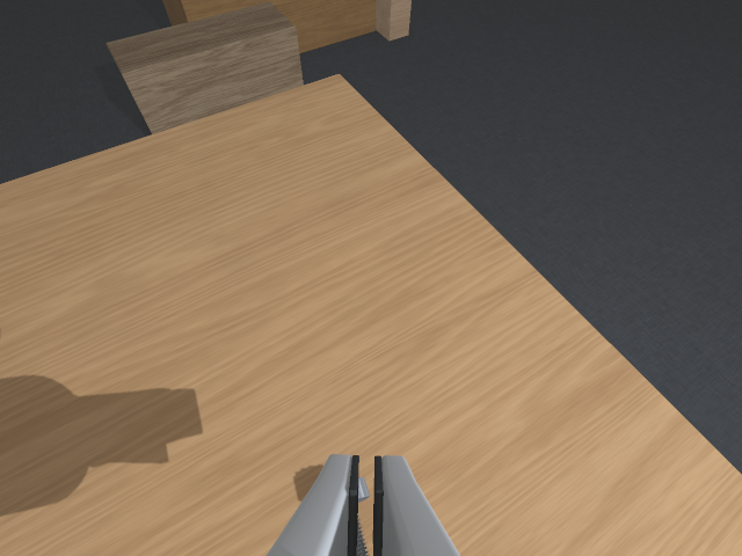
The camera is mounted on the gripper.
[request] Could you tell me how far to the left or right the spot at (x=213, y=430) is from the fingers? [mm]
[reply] It's 100 millimetres left.
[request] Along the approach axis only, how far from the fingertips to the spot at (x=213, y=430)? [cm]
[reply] Roughly 14.2 centimetres.
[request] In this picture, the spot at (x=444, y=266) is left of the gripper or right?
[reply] Right, no doubt.
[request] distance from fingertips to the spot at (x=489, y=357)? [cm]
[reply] The gap is 19.3 centimetres.
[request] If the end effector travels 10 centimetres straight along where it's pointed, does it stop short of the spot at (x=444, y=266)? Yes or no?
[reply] yes
